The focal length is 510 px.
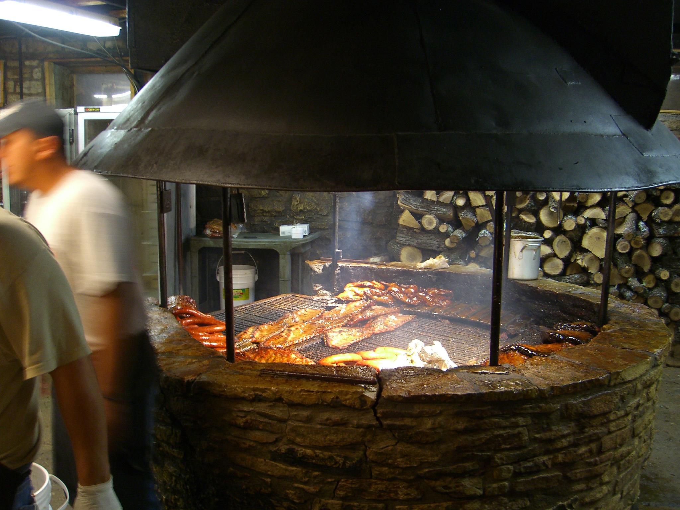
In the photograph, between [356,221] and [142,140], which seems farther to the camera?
[356,221]

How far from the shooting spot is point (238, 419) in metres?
2.36

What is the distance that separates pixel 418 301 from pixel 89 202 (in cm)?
322

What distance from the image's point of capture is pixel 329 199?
7859 mm

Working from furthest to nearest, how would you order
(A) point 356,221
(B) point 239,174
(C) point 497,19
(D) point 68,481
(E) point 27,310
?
(A) point 356,221, (D) point 68,481, (C) point 497,19, (B) point 239,174, (E) point 27,310

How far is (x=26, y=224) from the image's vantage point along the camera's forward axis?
4.56 ft

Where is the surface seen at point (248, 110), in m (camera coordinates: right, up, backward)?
(-0.32, 0.51, -1.77)

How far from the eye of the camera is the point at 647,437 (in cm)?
303

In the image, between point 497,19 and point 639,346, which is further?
point 639,346

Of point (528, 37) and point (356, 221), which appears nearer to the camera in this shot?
point (528, 37)

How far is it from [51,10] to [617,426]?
573cm

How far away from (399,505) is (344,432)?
420mm

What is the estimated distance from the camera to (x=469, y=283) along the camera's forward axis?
4977mm

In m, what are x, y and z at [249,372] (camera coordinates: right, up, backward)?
(-0.43, -0.56, -2.45)

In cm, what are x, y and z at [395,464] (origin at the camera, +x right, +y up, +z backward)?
(24, -93, -225)

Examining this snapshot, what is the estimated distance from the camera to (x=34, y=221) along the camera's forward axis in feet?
8.02

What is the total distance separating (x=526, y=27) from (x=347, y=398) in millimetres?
1733

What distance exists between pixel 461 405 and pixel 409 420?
24cm

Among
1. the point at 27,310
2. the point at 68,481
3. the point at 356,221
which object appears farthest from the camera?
the point at 356,221

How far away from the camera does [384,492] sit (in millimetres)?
2277

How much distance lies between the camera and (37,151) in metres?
2.30

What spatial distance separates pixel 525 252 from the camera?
15.1 feet

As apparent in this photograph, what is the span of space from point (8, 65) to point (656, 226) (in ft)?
30.3
